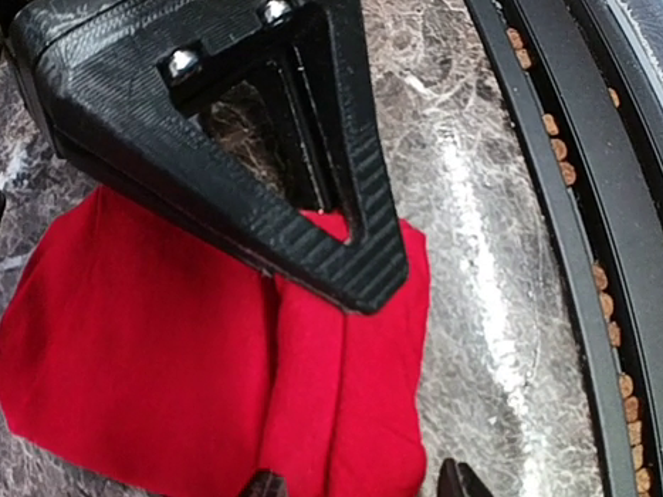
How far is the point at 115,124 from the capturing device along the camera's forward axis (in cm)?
6.8

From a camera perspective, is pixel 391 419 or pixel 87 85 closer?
pixel 87 85

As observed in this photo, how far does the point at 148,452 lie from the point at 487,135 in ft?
0.433

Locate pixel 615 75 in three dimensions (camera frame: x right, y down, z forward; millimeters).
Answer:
(101, -61, 145)

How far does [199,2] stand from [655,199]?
142 millimetres

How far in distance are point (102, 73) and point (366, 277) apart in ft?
0.210

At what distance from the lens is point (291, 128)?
0.367 feet

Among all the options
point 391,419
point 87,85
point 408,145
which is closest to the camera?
point 87,85

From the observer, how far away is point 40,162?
0.147 m

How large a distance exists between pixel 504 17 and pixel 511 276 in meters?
0.099

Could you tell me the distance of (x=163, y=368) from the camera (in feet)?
0.396

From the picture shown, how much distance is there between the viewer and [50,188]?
0.473 ft

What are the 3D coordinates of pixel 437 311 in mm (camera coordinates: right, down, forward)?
(28, 17, 126)

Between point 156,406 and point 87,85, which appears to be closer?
point 87,85

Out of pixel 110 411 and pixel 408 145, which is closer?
pixel 110 411

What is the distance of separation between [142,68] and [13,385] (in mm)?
110

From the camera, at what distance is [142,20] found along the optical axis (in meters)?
0.067

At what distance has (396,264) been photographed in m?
0.104

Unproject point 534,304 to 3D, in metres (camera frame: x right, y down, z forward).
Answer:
(0.055, 0.016, 0.124)

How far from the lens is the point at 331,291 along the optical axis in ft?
0.326

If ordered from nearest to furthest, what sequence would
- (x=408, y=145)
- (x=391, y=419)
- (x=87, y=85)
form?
1. (x=87, y=85)
2. (x=391, y=419)
3. (x=408, y=145)

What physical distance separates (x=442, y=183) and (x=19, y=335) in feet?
0.440

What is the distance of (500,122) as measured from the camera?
14.0 cm
